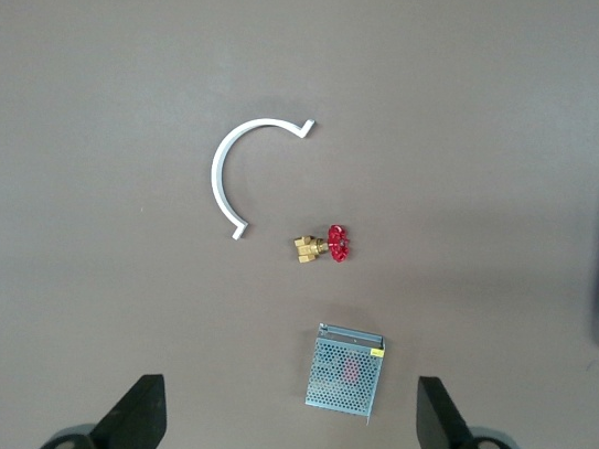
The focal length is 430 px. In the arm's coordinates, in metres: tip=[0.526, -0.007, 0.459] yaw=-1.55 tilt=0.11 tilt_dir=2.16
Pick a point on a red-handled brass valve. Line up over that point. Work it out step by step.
Red-handled brass valve: pixel (310, 247)
Where the gripper would land: (339, 238)
Gap right in the picture ≈ -0.041 m
Gap up in the picture ≈ -0.015 m
Picture right, in the arm's axes = (cos(yaw), sin(yaw)) = (cos(-1.55), sin(-1.55)) = (0.021, -1.000)
Picture up, in the arm's axes = (-sin(yaw), cos(yaw)) = (1.000, 0.021)
Move = gap right × picture right + gap up × picture up = -0.041 × (0.021, -1.000) + (-0.015) × (1.000, 0.021) = (-0.016, 0.041) m
New position = tip + move = (0.526, -0.007) + (-0.016, 0.041) = (0.510, 0.034) m
Length of the move = √((-0.016)² + 0.041²) = 0.044 m
Lined up before moving (within 0.02 m)? 0.044 ≥ 0.02, so no
